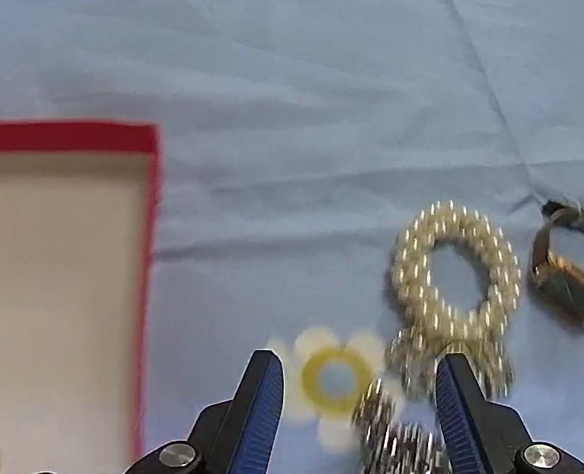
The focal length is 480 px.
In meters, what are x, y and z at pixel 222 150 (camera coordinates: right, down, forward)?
(-0.031, -0.038, 0.208)

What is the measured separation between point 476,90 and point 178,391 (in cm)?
21.6

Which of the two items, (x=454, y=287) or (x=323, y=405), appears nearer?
(x=323, y=405)

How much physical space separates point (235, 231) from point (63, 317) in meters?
0.076

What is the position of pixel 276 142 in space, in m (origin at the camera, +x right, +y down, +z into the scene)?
(-0.007, -0.042, 0.213)

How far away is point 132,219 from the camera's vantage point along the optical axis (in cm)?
18.6

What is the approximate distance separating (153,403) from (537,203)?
19.5 centimetres

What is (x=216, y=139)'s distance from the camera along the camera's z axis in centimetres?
21.1

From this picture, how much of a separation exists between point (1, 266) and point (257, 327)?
0.354 feet

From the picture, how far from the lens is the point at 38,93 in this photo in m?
0.214

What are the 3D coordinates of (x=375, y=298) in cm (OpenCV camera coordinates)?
(3.2, 2.4, 18.1)

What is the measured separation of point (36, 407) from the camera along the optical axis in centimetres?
14.6

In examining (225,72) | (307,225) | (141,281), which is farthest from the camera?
(225,72)

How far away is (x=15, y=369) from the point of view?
0.151 m

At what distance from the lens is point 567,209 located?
0.208 meters

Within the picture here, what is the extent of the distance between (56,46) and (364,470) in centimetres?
25.6

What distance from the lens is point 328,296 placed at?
0.591ft

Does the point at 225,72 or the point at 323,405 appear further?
the point at 225,72

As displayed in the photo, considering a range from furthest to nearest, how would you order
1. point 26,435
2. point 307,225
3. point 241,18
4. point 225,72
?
point 241,18, point 225,72, point 307,225, point 26,435

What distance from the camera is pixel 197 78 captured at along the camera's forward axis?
0.226 m

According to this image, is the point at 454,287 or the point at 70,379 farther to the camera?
the point at 454,287

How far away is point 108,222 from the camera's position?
185mm

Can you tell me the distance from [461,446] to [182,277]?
0.398 feet
